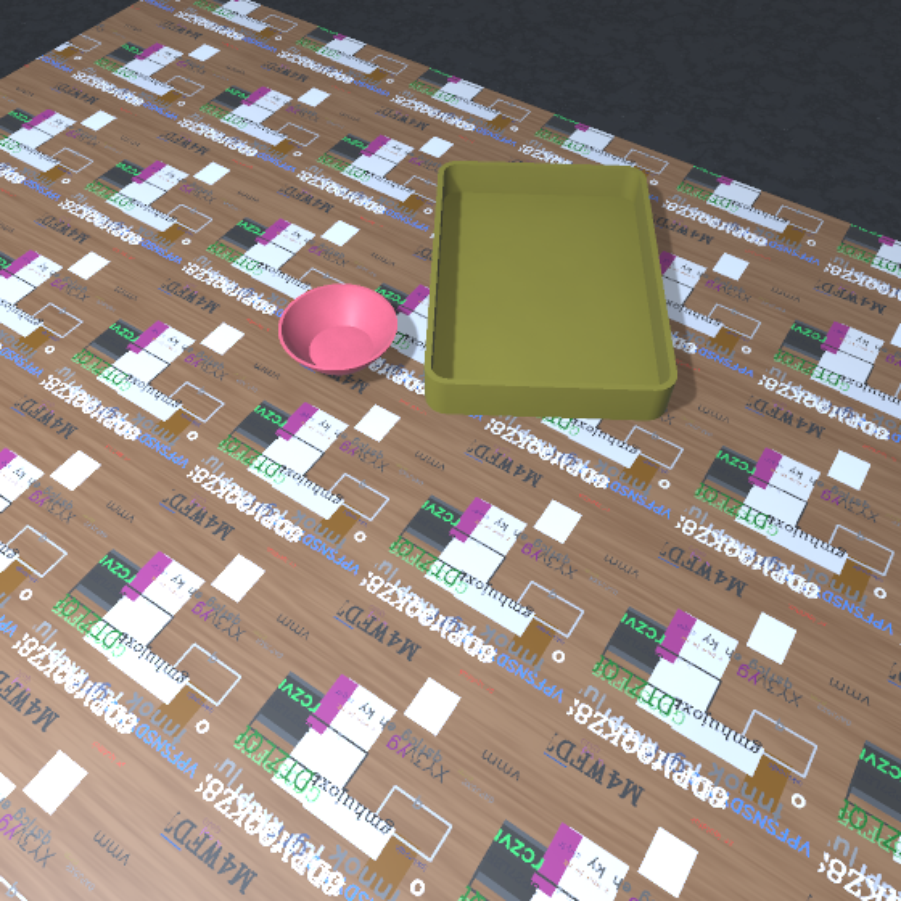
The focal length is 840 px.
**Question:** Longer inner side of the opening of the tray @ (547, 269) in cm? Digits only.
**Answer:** 25.1

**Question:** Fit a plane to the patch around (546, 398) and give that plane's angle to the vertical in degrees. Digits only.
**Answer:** 0

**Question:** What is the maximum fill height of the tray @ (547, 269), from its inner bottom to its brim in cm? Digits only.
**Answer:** 3.0

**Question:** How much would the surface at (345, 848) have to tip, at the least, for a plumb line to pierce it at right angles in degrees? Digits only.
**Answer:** 0

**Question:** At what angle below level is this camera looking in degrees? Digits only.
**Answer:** 54

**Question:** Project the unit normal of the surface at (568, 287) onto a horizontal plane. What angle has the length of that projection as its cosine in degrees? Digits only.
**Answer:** 90

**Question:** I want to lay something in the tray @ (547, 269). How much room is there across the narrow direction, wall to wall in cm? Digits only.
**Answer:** 17.4

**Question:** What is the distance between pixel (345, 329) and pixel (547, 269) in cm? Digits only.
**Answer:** 18.1

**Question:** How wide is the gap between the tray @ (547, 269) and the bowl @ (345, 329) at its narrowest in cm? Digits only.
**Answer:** 2.3

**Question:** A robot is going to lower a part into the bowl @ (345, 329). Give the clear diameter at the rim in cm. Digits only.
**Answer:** 8.6

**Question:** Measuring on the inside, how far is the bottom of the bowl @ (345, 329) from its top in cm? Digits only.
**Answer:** 2.6

